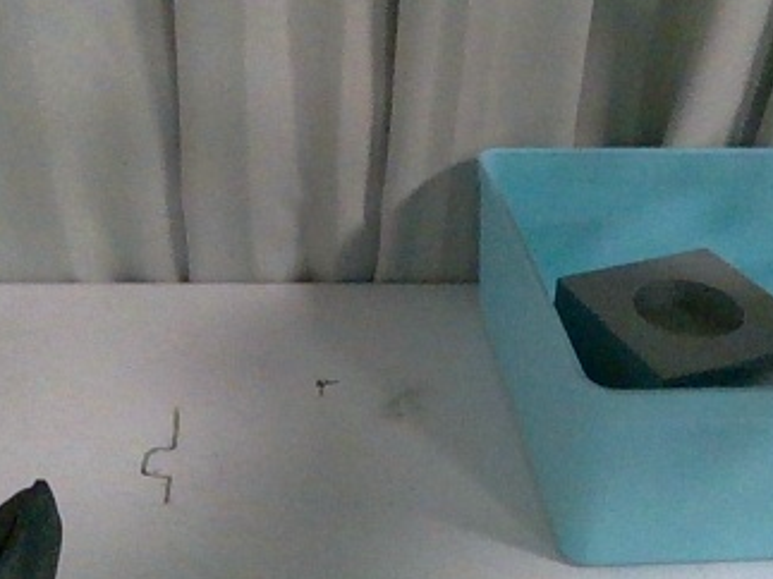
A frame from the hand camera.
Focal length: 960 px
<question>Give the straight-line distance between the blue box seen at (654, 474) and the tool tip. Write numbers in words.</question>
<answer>Three hundred seven millimetres.</answer>
